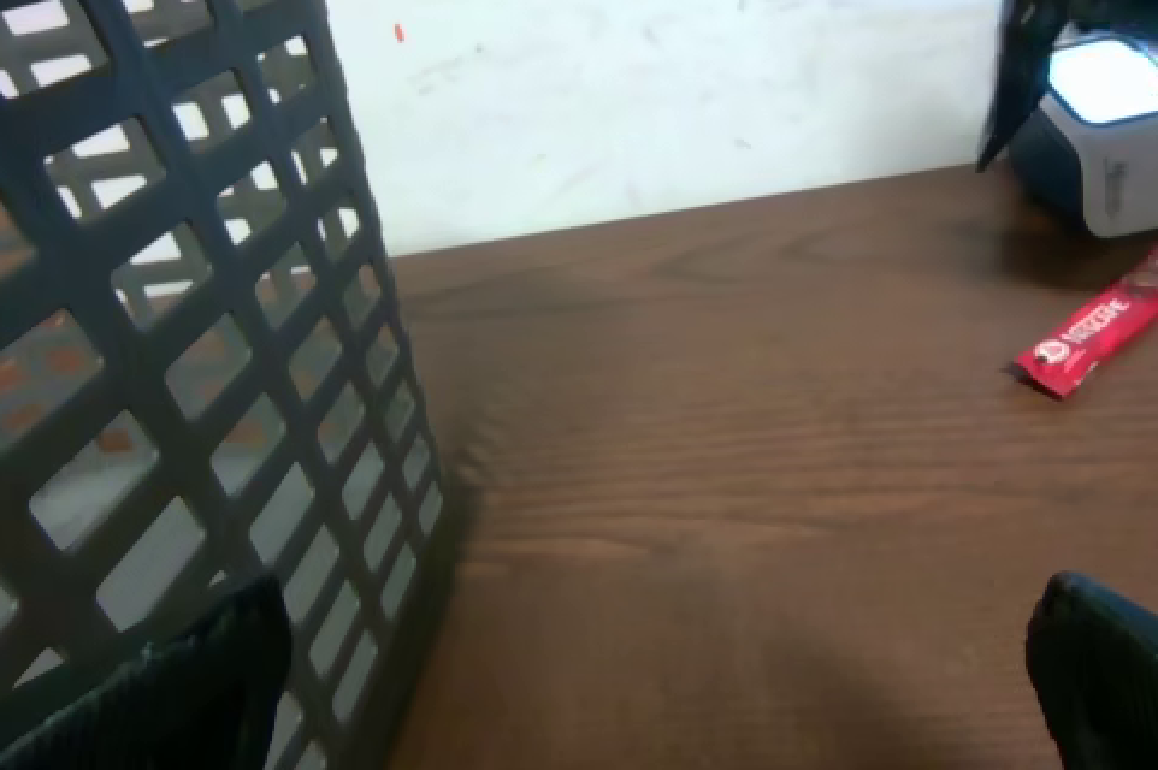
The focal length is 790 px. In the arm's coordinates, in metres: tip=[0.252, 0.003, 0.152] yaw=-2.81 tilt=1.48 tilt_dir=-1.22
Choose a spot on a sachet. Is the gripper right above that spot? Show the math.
Sachet: pixel (1118, 318)
Spot straight below the gripper: below the picture
Offset right in the picture ≈ 0.204 m
Offset up in the picture ≈ 0.265 m
Picture right, in the arm's axes = (cos(yaw), sin(yaw)) = (cos(-2.81), sin(-2.81)) = (-0.946, -0.326)
Picture up, in the arm's axes = (-sin(yaw), cos(yaw)) = (0.326, -0.946)
Move = offset right × picture right + offset up × picture up = 0.204 × (-0.946, -0.326) + 0.265 × (0.326, -0.946) = (-0.107, -0.317) m
New position = tip + move = (0.252, 0.003) + (-0.107, -0.317) = (0.145, -0.314) m
Distance to move = √((-0.107)² + (-0.317)²) = 0.335 m
Lined up (within 0.02 m)? 0.335 ≥ 0.02, so no
